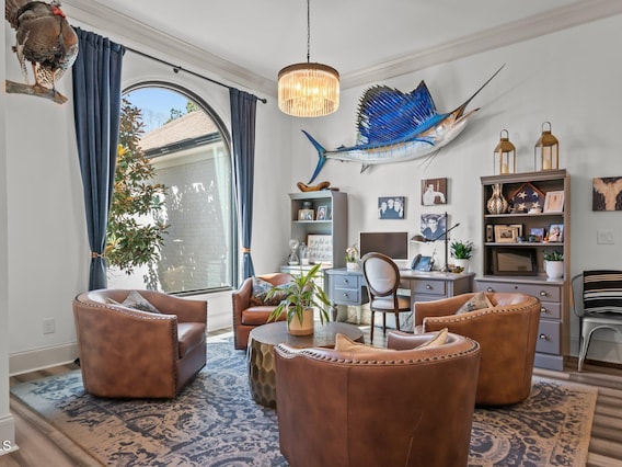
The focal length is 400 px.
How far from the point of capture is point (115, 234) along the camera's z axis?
4243 mm

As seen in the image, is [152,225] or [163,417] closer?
[163,417]

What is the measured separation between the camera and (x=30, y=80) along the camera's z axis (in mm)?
3529

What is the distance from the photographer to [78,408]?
280 centimetres

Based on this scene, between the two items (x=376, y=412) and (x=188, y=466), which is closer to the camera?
(x=376, y=412)

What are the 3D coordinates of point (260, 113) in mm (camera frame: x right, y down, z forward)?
(-717, -1698, 5744)

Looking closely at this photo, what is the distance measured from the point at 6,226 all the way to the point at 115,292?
1.25 meters

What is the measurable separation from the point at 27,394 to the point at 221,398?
1.45 m

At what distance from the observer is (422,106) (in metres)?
4.82

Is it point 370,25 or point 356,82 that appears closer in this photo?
point 370,25

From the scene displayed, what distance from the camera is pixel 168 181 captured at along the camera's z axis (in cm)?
482

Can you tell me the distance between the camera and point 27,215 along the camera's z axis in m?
3.57

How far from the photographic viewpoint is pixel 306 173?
6.08 meters

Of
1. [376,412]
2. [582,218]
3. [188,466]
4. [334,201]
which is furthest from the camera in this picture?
[334,201]

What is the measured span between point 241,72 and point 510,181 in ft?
11.9

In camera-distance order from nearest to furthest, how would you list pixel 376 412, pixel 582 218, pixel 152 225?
pixel 376 412
pixel 582 218
pixel 152 225

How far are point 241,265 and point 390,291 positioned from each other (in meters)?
2.14

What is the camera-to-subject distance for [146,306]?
3.28 meters

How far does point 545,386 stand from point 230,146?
437 cm

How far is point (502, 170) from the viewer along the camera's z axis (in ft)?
13.7

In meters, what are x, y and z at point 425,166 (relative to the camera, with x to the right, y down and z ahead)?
(1.40, -0.83, 4.90)

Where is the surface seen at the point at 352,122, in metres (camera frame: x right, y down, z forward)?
(0.57, -1.53, 5.56)

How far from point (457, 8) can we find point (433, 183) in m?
1.83
